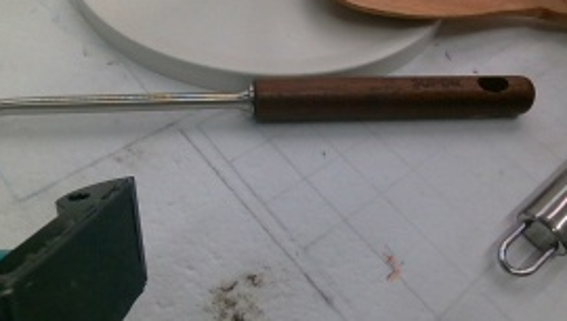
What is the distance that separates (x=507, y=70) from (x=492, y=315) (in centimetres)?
13.2

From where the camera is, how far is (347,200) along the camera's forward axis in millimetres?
177

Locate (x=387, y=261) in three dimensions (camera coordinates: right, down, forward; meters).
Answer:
(0.038, 0.037, 0.162)

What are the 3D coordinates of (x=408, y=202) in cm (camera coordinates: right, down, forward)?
(5.0, 1.7, 17.7)

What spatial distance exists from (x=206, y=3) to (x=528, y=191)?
0.172 metres

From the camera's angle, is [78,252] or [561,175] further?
[561,175]

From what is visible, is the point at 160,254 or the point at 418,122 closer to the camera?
the point at 160,254

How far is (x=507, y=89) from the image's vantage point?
19.5 cm

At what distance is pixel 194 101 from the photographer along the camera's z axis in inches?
7.55

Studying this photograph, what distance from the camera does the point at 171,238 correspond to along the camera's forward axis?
0.164 metres

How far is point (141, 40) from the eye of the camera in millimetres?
207

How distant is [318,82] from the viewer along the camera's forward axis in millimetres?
191

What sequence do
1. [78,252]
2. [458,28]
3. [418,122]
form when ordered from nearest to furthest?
1. [78,252]
2. [418,122]
3. [458,28]

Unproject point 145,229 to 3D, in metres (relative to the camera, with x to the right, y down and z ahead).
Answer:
(-0.048, 0.025, 0.165)

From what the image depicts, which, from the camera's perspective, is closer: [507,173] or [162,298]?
[162,298]

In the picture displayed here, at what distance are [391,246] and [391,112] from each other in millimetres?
60

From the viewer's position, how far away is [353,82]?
192 millimetres

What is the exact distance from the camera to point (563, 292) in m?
0.157

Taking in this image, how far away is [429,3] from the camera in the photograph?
0.223 metres

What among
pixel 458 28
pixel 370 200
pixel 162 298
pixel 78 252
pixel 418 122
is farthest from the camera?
pixel 458 28

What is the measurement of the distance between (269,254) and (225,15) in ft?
0.401

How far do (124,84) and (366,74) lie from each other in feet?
0.356
